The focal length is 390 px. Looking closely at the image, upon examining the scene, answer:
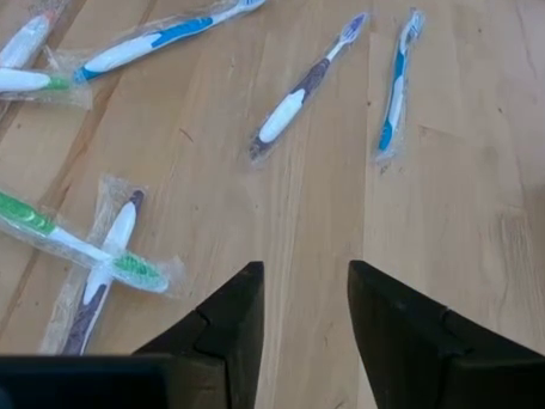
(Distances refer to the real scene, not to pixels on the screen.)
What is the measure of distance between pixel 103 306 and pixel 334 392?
0.432 feet

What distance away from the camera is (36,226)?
0.626 feet

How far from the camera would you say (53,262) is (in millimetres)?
203

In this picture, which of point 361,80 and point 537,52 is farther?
point 537,52

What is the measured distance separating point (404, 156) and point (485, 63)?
17.5cm

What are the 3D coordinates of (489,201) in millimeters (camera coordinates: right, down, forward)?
(171, -2, 304)

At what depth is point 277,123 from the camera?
27.7 cm

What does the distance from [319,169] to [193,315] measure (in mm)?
216

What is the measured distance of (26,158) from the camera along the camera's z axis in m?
0.225

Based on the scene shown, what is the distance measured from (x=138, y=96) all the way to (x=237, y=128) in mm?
71

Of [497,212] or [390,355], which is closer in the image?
[390,355]

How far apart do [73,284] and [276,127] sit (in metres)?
0.163

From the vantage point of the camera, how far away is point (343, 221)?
261 mm

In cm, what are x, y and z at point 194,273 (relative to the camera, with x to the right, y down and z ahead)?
(-4.5, 3.9, 21.9)

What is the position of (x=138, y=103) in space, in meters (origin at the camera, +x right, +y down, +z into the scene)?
(-0.092, -0.069, 0.263)

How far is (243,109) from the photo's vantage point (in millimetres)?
284

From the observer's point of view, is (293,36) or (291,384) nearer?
(291,384)

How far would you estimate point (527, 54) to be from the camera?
0.418 m

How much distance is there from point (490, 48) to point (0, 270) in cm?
46.8

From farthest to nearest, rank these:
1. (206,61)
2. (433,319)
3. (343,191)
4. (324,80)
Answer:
1. (324,80)
2. (206,61)
3. (343,191)
4. (433,319)

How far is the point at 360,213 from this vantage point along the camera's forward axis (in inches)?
10.54

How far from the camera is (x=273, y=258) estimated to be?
0.774 ft

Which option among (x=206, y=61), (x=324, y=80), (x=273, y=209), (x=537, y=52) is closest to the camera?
(x=273, y=209)
